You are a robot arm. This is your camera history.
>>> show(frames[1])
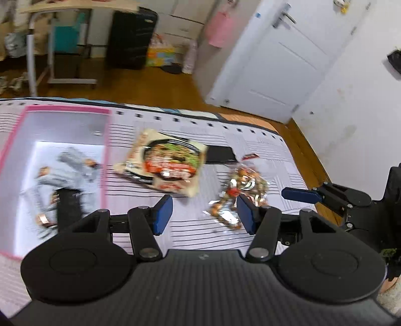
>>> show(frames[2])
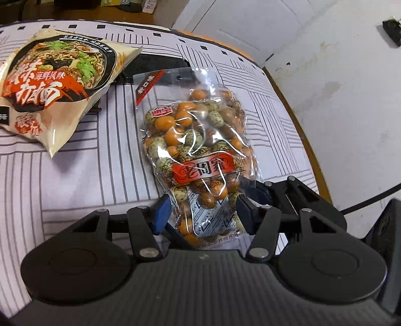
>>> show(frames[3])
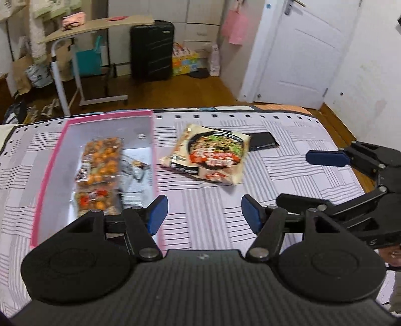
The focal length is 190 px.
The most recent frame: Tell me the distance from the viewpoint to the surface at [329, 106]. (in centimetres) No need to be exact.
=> About 154 cm.
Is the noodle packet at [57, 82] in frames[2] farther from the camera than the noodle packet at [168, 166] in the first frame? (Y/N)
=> N.
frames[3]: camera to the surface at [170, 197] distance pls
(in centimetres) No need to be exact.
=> About 36 cm.
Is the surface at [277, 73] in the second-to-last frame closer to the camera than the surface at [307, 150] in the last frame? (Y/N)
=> N.
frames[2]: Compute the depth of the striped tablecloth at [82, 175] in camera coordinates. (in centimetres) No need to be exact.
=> About 14 cm.
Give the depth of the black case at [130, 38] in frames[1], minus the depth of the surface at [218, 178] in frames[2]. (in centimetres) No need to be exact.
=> 99 cm.
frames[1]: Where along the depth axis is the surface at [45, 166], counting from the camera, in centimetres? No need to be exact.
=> About 27 cm.
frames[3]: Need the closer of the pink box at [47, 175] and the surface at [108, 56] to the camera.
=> The pink box at [47, 175].
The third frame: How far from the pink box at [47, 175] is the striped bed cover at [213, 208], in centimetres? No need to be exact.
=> About 32 cm.
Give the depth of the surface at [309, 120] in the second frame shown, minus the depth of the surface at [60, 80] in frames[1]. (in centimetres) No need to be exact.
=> 39 cm.
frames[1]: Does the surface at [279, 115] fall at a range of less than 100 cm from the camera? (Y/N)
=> N.
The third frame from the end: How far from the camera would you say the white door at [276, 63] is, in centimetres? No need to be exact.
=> About 126 cm.
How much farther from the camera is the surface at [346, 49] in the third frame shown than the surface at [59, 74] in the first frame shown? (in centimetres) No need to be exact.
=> 16 cm.
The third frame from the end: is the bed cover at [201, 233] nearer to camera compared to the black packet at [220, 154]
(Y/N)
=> Y.
